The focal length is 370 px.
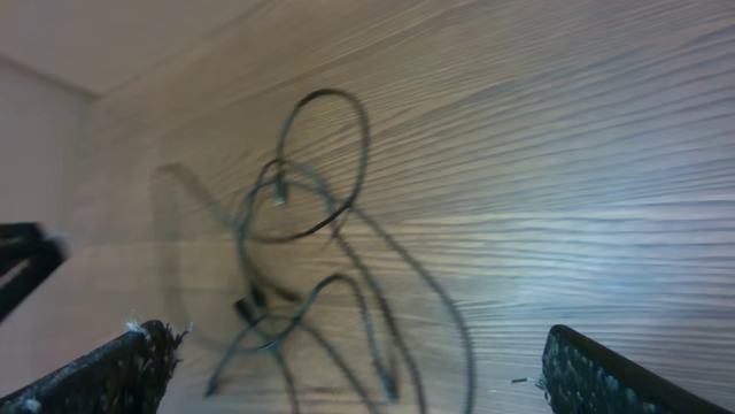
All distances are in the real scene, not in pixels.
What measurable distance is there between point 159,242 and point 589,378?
2.185 ft

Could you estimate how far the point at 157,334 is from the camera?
3.34 inches

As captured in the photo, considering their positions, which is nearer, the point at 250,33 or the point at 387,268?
the point at 387,268

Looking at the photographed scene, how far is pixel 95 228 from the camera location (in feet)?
2.549

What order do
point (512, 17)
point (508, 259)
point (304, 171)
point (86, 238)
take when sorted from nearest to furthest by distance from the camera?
point (508, 259)
point (512, 17)
point (304, 171)
point (86, 238)

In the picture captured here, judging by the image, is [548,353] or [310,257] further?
[310,257]

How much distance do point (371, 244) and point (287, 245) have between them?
4.73 inches

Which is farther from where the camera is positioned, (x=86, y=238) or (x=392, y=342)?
(x=86, y=238)

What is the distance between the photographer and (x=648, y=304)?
249 millimetres

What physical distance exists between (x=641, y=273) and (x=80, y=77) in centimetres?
109.0

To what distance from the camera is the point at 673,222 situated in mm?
251

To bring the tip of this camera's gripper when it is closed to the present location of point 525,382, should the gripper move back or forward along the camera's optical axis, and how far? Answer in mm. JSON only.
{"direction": "forward", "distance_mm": 186}

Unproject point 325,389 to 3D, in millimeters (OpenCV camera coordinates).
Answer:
(-39, 187, 377)

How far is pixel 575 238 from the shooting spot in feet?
0.924

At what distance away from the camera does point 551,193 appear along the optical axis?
0.297m

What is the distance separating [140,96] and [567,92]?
2.678 feet

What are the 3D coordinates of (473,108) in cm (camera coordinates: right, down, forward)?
(10.3, -9.1, 35.0)

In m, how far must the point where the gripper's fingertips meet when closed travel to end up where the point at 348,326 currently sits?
0.296

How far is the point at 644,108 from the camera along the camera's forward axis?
274 millimetres

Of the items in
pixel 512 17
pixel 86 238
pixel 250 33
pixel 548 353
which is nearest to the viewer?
pixel 548 353

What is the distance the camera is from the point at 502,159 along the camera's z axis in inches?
12.81

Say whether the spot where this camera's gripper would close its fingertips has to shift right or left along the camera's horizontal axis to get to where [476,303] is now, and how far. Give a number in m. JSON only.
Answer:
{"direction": "right", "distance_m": 0.094}

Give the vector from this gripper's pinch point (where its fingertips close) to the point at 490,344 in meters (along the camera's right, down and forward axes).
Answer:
(0.102, 0.077, 0.205)

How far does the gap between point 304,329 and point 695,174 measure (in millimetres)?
365

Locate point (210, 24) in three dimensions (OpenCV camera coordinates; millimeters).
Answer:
(-270, -318, 651)

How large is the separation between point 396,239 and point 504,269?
105 millimetres

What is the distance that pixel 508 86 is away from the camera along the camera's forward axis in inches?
13.22
